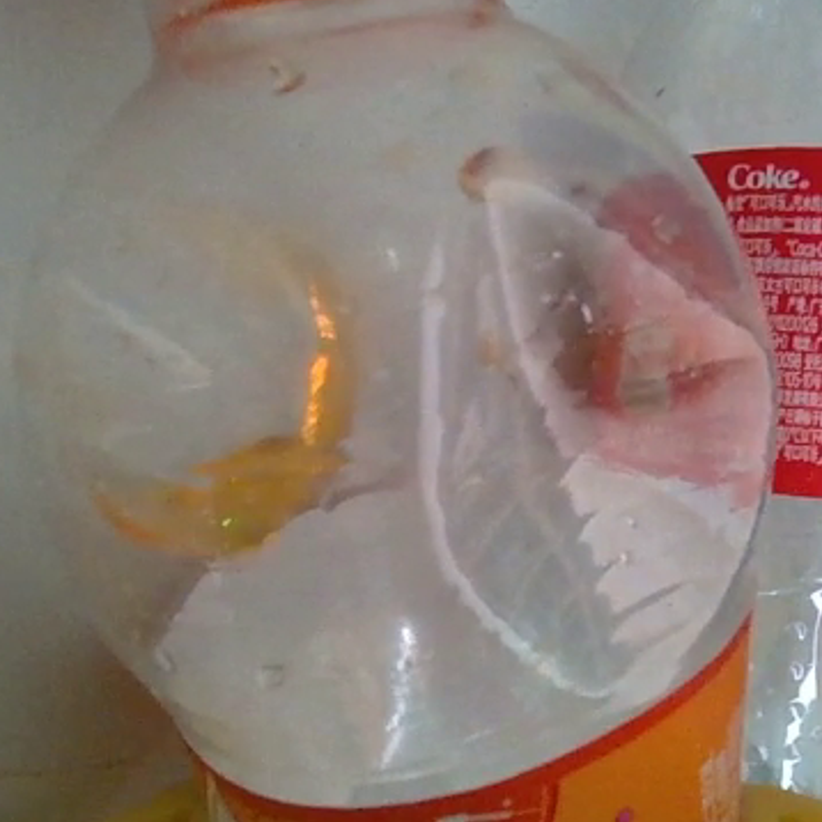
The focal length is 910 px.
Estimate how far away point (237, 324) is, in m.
0.068
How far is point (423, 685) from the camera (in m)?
0.063
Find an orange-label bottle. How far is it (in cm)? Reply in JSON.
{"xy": [414, 474], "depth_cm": 6.4}
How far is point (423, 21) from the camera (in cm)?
7.6
